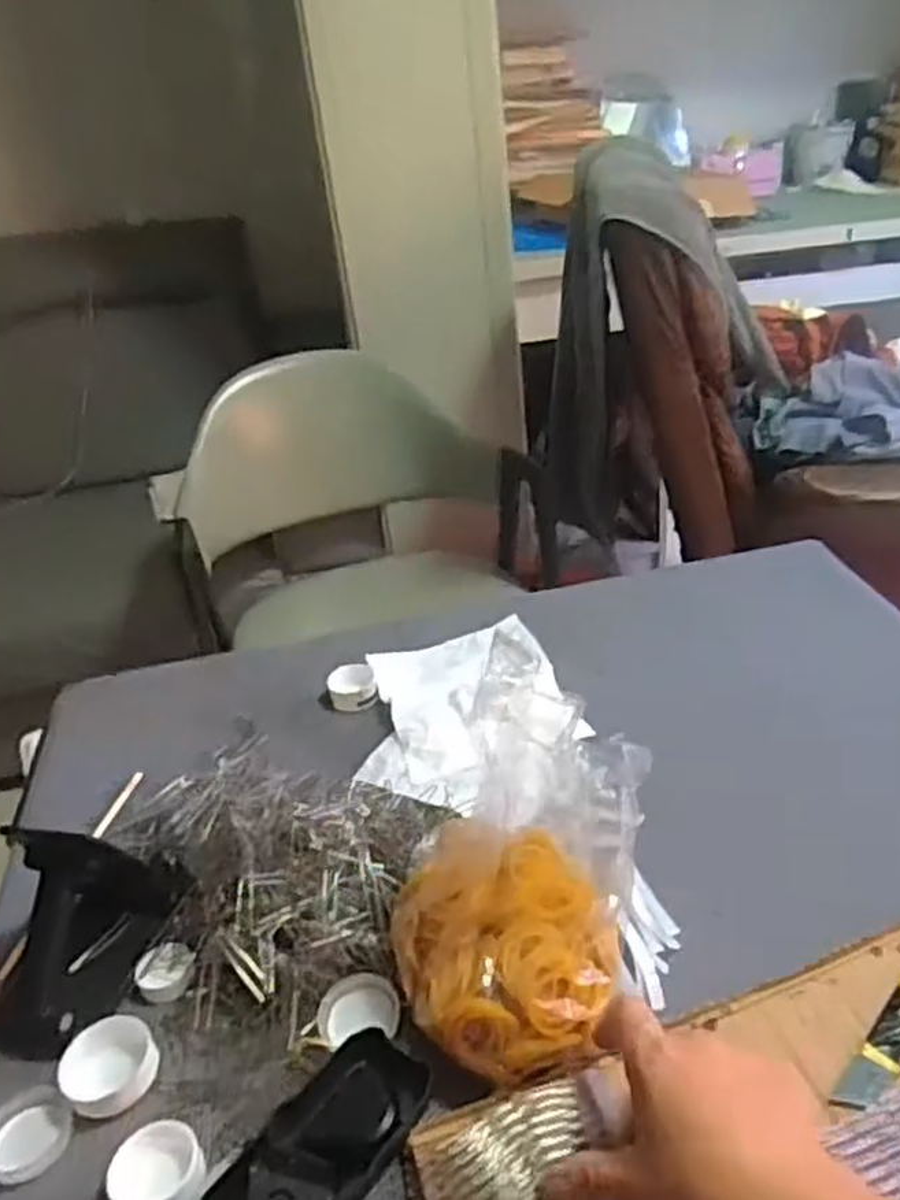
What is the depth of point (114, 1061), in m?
0.457
